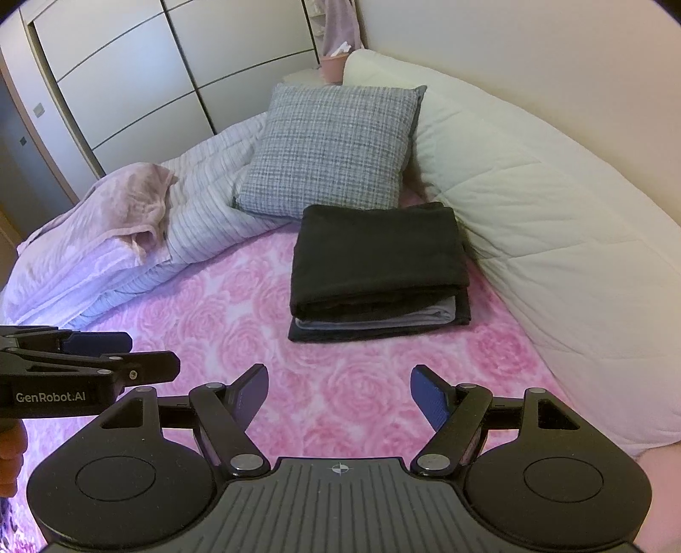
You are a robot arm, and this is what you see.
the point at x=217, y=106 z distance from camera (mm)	1895
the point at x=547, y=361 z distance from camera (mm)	435
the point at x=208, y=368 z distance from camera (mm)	601
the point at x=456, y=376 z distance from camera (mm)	485
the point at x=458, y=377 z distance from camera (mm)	483
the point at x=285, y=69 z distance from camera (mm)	1891
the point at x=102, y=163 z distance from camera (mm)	1766
